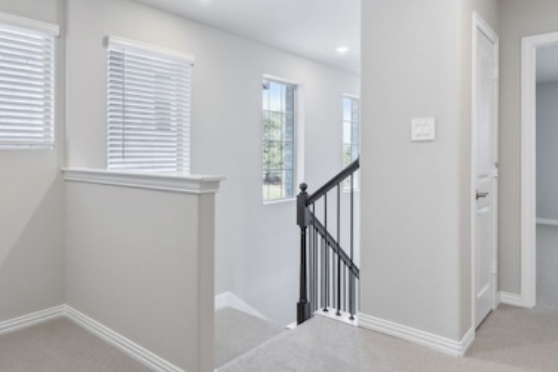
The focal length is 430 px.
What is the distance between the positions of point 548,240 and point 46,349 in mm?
6325

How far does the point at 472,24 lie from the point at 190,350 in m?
2.48

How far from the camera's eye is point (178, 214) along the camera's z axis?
82.0 inches

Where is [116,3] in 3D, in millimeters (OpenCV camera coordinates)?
(-1211, -1360, 3015)

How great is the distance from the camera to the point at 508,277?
12.2ft

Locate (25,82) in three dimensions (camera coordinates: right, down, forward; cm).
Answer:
(-164, -67, 255)

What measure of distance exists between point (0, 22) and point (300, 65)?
3.43m

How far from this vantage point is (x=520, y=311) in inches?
139

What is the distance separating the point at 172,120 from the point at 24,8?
4.63 ft

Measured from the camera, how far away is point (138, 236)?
230cm

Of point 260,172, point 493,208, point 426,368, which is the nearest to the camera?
point 426,368

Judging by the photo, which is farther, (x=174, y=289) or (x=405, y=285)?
(x=405, y=285)

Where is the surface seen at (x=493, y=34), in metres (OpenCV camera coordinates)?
(1.47, -1.08, 3.34)

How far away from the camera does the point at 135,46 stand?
315 cm

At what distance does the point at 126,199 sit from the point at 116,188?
0.13 meters

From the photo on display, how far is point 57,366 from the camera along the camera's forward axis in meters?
2.19

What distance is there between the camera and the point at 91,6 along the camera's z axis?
9.32ft

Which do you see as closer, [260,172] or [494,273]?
[494,273]

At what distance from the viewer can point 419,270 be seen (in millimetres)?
2780

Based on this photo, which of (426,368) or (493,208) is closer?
(426,368)

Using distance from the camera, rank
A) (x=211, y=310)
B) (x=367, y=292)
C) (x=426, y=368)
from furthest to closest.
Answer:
1. (x=367, y=292)
2. (x=426, y=368)
3. (x=211, y=310)

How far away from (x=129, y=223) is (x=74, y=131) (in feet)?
3.04

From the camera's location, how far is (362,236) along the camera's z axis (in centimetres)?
297
